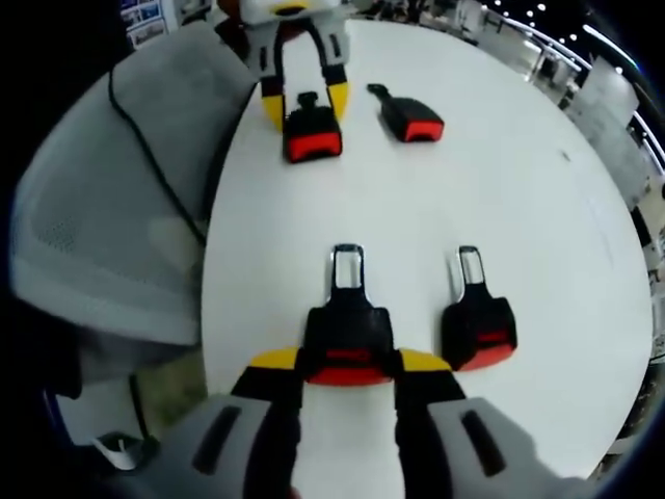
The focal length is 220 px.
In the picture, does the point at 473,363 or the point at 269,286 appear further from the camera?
the point at 269,286

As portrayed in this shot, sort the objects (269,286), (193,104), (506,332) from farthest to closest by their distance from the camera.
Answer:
(193,104) → (269,286) → (506,332)

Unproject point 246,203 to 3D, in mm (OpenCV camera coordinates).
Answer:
(-79, -44, 173)

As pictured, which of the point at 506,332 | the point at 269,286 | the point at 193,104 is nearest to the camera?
the point at 506,332

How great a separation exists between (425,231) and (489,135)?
0.22 meters

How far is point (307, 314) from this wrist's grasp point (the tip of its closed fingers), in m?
0.04

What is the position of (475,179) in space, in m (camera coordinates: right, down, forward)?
(0.139, -0.077, 0.184)

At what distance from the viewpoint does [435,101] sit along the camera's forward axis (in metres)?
0.25

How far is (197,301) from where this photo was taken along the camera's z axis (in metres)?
0.15

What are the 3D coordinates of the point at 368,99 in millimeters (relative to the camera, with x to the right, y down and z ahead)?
(39, -209, 241)

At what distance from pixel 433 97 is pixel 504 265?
27.7 cm

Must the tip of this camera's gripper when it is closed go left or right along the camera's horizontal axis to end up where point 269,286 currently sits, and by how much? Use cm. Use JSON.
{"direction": "left", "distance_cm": 5.2}

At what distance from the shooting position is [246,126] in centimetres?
22.2

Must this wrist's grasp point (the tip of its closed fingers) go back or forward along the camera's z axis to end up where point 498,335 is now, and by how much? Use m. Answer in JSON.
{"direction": "back", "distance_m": 0.024}

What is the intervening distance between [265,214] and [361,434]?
6.93 inches

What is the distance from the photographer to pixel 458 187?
0.18 meters

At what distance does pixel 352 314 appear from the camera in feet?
0.39

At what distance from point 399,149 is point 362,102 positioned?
0.10 metres

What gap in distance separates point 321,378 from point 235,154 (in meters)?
0.22

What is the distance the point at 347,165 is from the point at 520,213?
0.19 metres

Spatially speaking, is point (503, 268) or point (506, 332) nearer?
point (506, 332)

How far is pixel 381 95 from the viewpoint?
238mm

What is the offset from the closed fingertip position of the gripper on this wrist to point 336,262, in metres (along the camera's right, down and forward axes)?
(-0.006, -0.056, 0.021)

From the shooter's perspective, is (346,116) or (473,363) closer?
(473,363)

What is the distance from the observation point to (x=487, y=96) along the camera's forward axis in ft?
0.95

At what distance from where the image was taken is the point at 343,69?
0.15m

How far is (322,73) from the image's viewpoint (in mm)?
159
